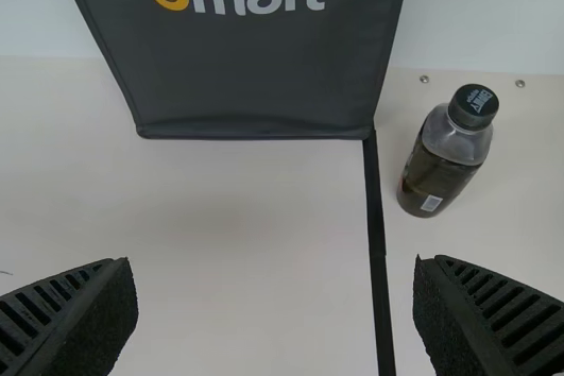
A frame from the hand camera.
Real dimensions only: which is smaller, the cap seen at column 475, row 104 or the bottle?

the cap

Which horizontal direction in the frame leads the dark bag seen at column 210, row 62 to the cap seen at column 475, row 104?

right

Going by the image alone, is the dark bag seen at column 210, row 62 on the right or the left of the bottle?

left

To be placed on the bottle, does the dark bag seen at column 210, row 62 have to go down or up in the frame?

down

